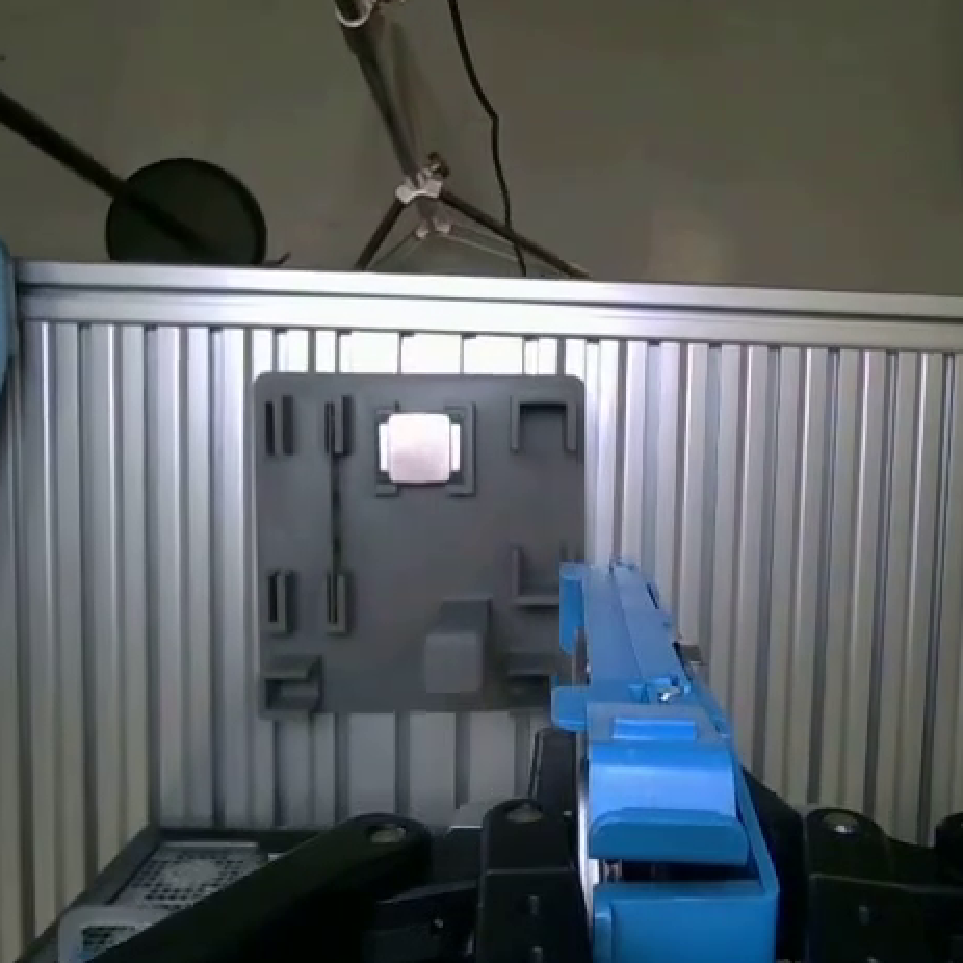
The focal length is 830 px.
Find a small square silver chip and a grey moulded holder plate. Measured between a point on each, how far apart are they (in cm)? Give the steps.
Small square silver chip: at (419, 444), depth ≈ 50.4 cm
Grey moulded holder plate: at (417, 597), depth ≈ 51.8 cm
Difference across the image ≈ 9.6 cm
Depth difference = 51.8 - 50.4 = 1.4 cm
Straight-line distance = √(difference across the image² + depth difference²) = √(9.6² + 1.4²) = 9.7 cm
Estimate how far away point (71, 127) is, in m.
1.25
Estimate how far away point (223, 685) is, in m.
0.51
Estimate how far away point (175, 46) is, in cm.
126.6
